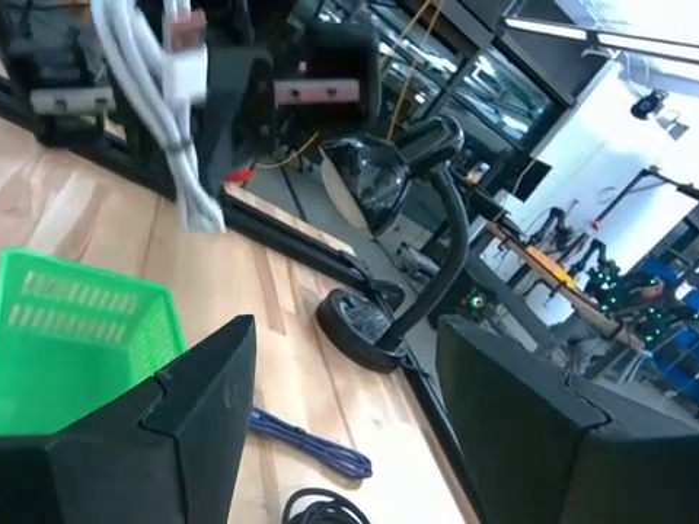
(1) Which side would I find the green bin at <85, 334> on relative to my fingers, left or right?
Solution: left
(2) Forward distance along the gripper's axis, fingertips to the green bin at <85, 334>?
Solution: 7.8 in
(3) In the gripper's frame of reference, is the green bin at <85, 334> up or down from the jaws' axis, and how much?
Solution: down: 4.4 in
